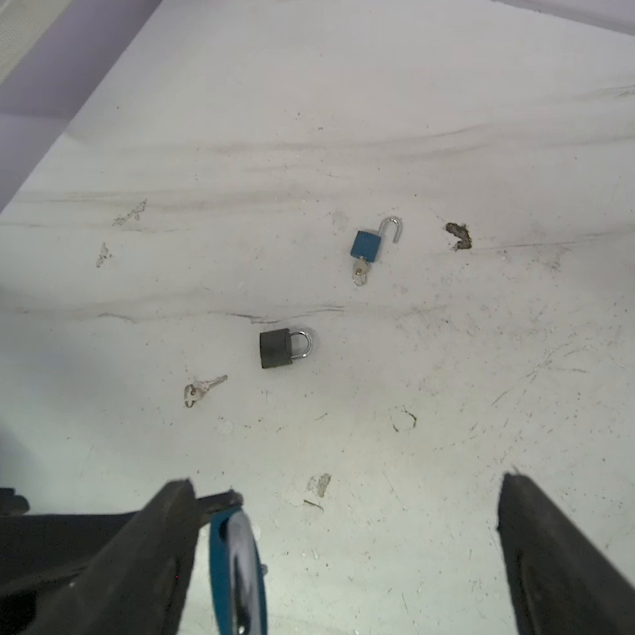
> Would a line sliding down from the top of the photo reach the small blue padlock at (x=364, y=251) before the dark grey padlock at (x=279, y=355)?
yes
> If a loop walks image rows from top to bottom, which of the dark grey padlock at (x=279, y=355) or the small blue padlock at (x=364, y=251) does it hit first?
the small blue padlock
